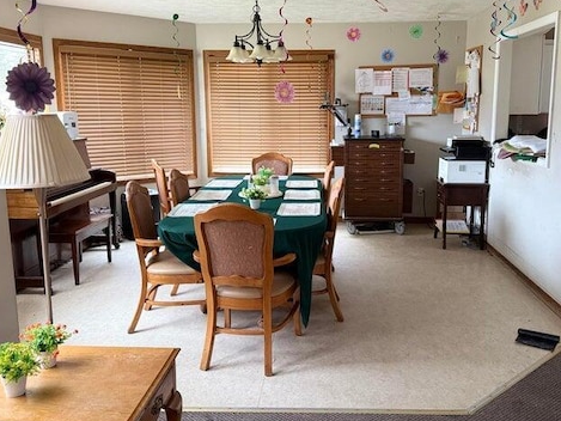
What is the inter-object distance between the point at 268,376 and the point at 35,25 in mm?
4063

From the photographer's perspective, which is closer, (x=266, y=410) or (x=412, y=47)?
(x=266, y=410)

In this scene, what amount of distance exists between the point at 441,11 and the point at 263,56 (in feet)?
7.46

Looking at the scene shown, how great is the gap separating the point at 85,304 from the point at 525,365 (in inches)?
120

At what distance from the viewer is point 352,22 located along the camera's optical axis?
5.47 metres

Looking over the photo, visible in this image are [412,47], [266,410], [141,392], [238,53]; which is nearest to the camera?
[141,392]

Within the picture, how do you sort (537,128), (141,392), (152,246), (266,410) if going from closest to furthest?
1. (141,392)
2. (266,410)
3. (152,246)
4. (537,128)

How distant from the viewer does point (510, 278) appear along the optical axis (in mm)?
4023

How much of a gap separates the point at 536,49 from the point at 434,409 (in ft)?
11.2

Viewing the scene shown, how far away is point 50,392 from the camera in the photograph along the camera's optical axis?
157 cm

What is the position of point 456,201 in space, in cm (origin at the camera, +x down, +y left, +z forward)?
(-9, -178, 475)

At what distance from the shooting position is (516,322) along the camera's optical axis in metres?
3.22

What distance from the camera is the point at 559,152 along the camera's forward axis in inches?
128

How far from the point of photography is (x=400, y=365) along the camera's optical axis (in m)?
2.75

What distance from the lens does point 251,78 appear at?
229 inches

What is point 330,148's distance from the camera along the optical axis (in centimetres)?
563

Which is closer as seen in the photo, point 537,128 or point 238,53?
point 238,53

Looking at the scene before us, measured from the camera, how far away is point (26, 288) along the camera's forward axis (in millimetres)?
4092

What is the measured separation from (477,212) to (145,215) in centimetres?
359

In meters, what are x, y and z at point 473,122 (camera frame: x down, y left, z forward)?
(-0.97, -2.12, 5.11)

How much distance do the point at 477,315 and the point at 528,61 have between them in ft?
7.96

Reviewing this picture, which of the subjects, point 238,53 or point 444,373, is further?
point 238,53

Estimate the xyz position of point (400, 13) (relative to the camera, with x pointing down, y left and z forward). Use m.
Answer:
(-2.11, -1.28, 4.98)
